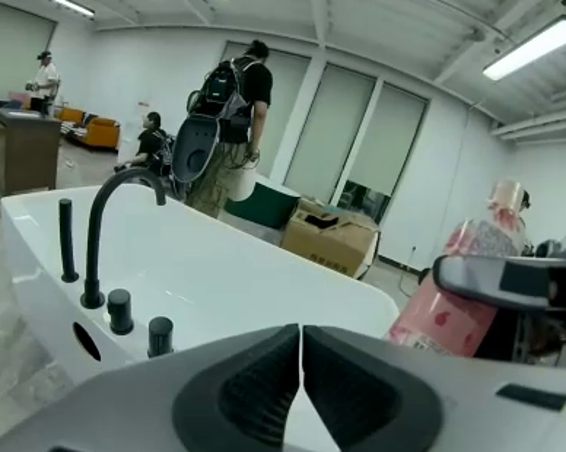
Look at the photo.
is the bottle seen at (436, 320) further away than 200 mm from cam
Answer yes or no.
No

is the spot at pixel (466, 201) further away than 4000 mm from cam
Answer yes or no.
No

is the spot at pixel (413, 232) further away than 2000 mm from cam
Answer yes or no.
Yes

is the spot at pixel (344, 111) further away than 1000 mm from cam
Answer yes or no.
Yes

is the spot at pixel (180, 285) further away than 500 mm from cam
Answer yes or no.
Yes

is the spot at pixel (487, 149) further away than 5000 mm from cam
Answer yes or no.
No

